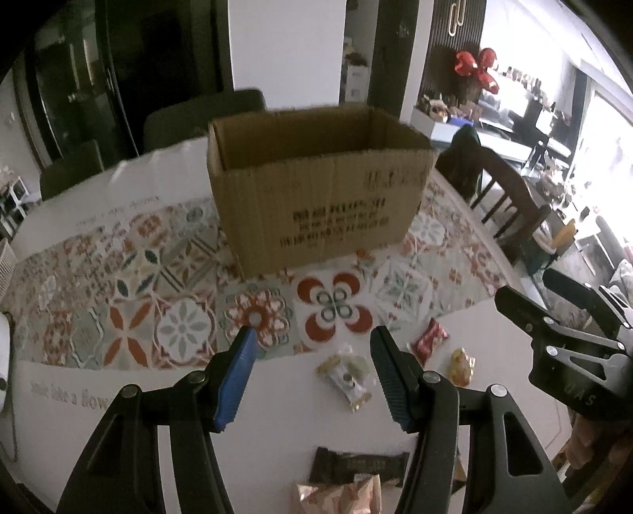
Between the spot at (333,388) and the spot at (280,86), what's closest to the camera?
The spot at (333,388) sits closer.
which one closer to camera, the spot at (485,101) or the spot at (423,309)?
The spot at (423,309), by the look of it.
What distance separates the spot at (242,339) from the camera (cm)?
10.3 cm or so.
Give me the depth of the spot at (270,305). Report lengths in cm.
The camera is 26.9 cm from the spot at (270,305).
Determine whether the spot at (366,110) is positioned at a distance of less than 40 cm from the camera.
Yep.
